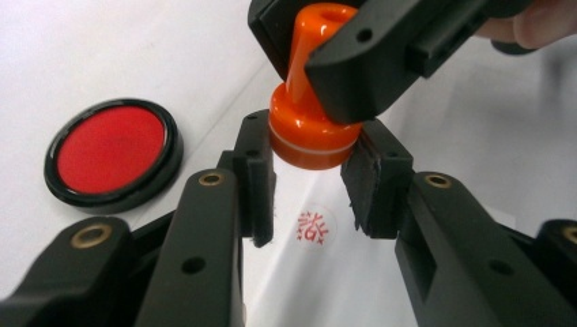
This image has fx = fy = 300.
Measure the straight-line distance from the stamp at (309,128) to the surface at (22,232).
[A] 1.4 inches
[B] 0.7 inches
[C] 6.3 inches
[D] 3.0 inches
[C] 6.3 inches
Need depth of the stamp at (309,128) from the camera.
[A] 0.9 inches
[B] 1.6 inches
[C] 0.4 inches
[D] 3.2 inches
[D] 3.2 inches
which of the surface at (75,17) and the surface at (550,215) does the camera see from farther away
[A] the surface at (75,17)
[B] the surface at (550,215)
[A] the surface at (75,17)
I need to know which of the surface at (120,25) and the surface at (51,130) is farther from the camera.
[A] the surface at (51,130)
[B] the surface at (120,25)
[B] the surface at (120,25)
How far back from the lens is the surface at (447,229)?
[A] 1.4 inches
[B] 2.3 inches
[B] 2.3 inches
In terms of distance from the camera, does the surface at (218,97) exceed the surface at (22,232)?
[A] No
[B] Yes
[B] Yes
